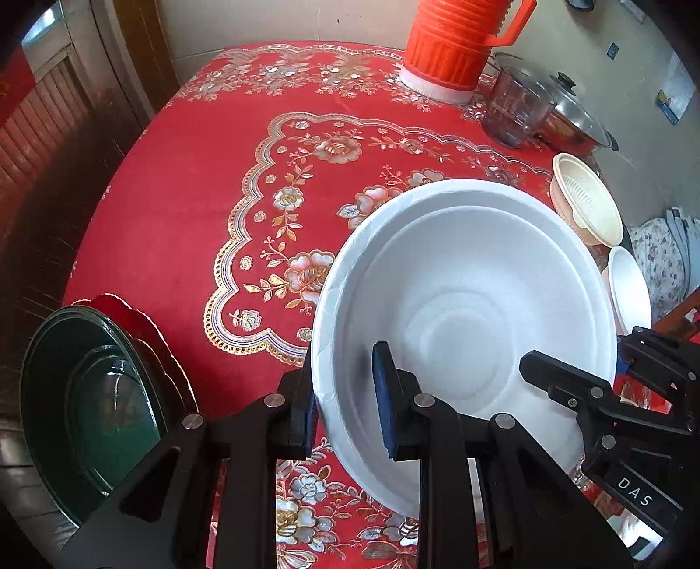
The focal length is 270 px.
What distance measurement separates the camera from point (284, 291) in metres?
0.196

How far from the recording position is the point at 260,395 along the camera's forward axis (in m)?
0.170

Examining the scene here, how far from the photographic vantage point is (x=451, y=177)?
9.89 inches

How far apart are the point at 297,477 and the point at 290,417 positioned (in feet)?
0.403

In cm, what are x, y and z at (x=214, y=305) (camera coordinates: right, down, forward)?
(-10.1, 1.4, 18.9)

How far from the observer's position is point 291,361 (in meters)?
0.180

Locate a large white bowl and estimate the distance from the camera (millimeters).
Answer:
(460, 315), 138 millimeters

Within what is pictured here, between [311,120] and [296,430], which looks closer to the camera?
[296,430]

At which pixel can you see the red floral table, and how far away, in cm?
(197, 197), 22.0 cm

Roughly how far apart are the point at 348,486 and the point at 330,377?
0.430ft

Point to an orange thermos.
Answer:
(455, 44)

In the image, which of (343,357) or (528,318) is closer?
(343,357)

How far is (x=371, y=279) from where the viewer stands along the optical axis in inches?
4.32

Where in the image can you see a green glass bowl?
(92, 403)

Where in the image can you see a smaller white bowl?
(630, 289)

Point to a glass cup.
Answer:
[516,110]

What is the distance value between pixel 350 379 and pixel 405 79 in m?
0.414

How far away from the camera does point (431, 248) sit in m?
0.124

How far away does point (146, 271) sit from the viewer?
193 mm

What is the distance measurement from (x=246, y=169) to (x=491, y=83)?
0.502 m

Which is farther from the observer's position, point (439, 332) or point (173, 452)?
point (439, 332)

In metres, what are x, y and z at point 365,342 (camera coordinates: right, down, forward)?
(0.008, 0.024, 0.113)

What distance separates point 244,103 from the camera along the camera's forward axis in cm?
27.5
